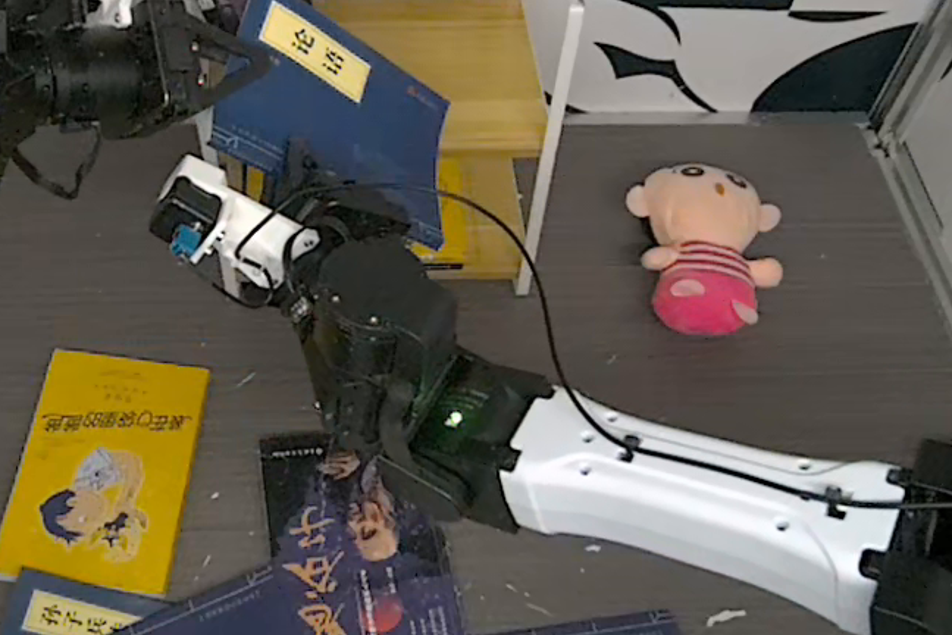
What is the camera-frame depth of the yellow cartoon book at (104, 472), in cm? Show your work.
True size ≈ 15.0 cm
Edges: (19, 457), (190, 486)
Size in pixels = sqrt((190 - 19)^2 + (486 - 457)^2) = 173 px
Focal length ≈ 1110 px
Distance = focal length * true size / size in pixels = 1110 * 15.0 / 173 = 96.2 cm
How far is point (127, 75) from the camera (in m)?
0.66
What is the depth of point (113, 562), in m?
0.91
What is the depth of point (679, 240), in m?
1.07
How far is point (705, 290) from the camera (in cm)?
101.6
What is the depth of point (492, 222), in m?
0.65
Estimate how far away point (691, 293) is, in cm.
102.0
